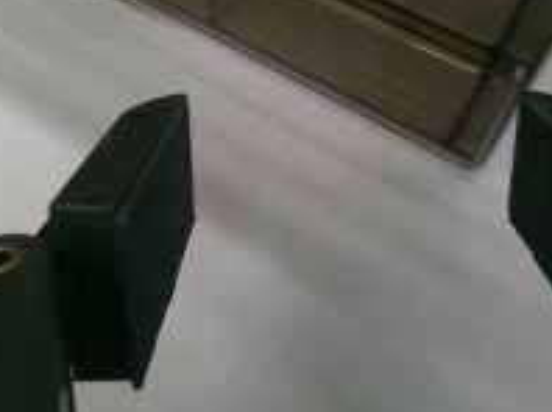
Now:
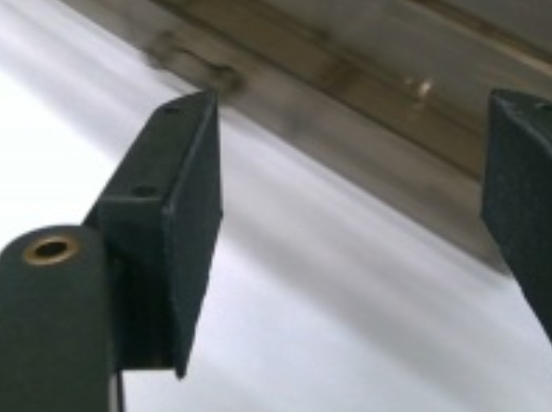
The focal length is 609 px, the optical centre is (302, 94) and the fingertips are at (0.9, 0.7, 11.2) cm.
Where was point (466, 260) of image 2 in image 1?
[426, 150]
